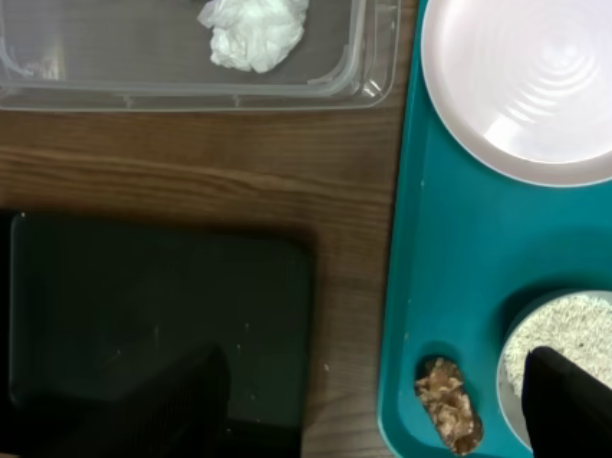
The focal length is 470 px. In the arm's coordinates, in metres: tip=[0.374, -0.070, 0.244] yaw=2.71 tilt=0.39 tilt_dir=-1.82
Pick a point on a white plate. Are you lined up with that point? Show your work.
White plate: at (572, 33)
Where the gripper would land: (402, 224)
Offset right in the image ≈ 0.114 m
Offset up in the image ≈ 0.133 m
Image right, in the arm's axes = (cos(yaw), sin(yaw)) = (cos(2.71), sin(2.71)) = (-0.908, 0.418)
Image up, in the arm's axes = (-sin(yaw), cos(yaw)) = (-0.418, -0.908)
Move = offset right * image right + offset up * image up = 0.114 * (-0.908, 0.418) + 0.133 * (-0.418, -0.908) = (-0.159, -0.073) m
New position = tip + move = (0.374, -0.070) + (-0.159, -0.073) = (0.215, -0.143) m
Length of the move = sqrt((-0.159)^2 + (-0.073)^2) = 0.175 m
Lined up (within 0.02 m)? 0.175 >= 0.02, so no
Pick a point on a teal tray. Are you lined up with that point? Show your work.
Teal tray: at (502, 240)
Where the gripper would land: (402, 224)
Offset right in the image ≈ 0.071 m
Offset up in the image ≈ -0.011 m
Image right, in the arm's axes = (cos(yaw), sin(yaw)) = (cos(2.71), sin(2.71)) = (-0.908, 0.418)
Image up, in the arm's axes = (-sin(yaw), cos(yaw)) = (-0.418, -0.908)
Move = offset right * image right + offset up * image up = 0.071 * (-0.908, 0.418) + (-0.011) * (-0.418, -0.908) = (-0.060, 0.040) m
New position = tip + move = (0.374, -0.070) + (-0.060, 0.040) = (0.314, -0.030) m
Length of the move = sqrt((-0.060)^2 + 0.040^2) = 0.072 m
Lined up (within 0.02 m)? 0.072 >= 0.02, so no
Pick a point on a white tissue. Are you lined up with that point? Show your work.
White tissue: at (256, 12)
Where the gripper would land: (402, 224)
Offset right in the image ≈ -0.094 m
Offset up in the image ≈ 0.140 m
Image right, in the arm's axes = (cos(yaw), sin(yaw)) = (cos(2.71), sin(2.71)) = (-0.908, 0.418)
Image up, in the arm's axes = (-sin(yaw), cos(yaw)) = (-0.418, -0.908)
Move = offset right * image right + offset up * image up = -0.094 * (-0.908, 0.418) + 0.140 * (-0.418, -0.908) = (0.027, -0.166) m
New position = tip + move = (0.374, -0.070) + (0.027, -0.166) = (0.401, -0.236) m
Length of the move = sqrt(0.027^2 + (-0.166)^2) = 0.168 m
Lined up (within 0.02 m)? 0.168 >= 0.02, so no
